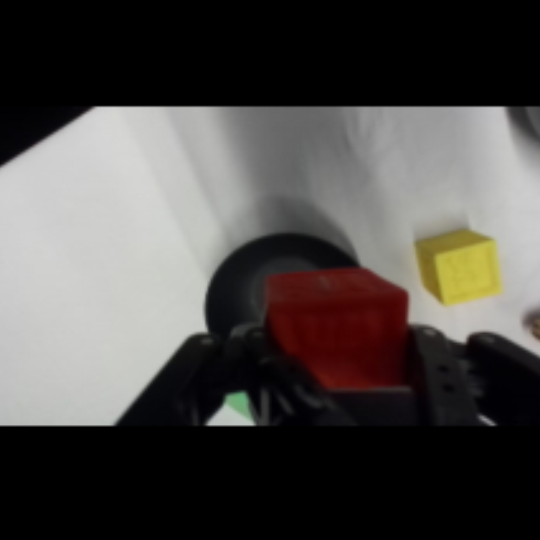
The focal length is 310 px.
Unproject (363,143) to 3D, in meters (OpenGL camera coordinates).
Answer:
(0.096, 0.130, -0.312)

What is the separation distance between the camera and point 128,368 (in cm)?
42.0

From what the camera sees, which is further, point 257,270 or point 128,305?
point 128,305

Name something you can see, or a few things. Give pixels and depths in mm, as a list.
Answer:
- red cube [335,328]: 117 mm

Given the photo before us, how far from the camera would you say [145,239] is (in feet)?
1.199

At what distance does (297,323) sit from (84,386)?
445 mm

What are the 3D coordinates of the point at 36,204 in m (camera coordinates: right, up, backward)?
(-0.277, 0.079, -0.367)

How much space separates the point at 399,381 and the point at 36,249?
43.6 cm

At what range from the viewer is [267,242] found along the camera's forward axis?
304mm

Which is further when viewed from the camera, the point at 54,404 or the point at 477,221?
the point at 54,404

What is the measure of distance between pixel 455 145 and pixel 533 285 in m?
0.179

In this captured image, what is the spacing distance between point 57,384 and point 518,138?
0.635m

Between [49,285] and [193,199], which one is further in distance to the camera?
[49,285]

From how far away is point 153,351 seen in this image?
409 millimetres

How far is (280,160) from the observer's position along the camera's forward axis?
32.6 cm

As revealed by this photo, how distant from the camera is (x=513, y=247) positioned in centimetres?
32.6

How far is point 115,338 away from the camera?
40.8cm

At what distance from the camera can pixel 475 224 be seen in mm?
323
